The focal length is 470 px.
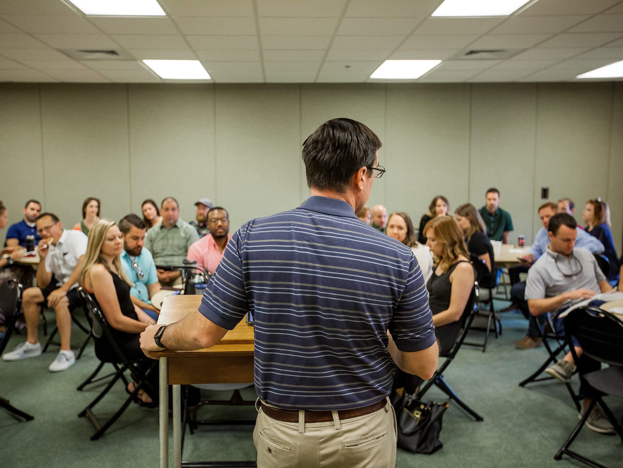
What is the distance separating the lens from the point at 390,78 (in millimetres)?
6905

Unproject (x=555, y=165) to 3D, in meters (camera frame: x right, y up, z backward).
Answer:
(4.03, 1.13, -7.89)

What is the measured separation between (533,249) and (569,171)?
118 inches

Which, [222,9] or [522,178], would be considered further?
[522,178]

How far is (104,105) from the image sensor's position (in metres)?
7.32

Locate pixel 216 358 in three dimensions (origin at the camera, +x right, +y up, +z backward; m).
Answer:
(-0.40, -0.52, -1.96)

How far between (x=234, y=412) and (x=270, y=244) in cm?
246

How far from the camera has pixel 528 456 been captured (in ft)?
8.96

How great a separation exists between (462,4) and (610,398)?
325cm

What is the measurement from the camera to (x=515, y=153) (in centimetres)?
783

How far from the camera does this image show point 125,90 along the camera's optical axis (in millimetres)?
7322

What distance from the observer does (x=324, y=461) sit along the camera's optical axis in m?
1.19

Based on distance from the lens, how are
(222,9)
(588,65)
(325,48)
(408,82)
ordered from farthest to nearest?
(408,82)
(588,65)
(325,48)
(222,9)

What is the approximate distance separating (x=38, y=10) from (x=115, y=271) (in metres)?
2.45

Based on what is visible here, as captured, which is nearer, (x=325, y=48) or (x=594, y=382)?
(x=594, y=382)

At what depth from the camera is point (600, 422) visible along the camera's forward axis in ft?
9.86

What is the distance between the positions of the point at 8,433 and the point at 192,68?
15.4 feet

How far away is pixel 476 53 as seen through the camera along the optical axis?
217 inches

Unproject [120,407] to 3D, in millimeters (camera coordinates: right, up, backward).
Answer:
(-1291, -1172, -3135)

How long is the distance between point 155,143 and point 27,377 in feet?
14.8

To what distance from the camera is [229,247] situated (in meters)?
1.18

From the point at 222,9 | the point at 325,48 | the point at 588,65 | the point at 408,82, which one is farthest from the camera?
the point at 408,82

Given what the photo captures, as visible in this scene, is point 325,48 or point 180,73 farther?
point 180,73
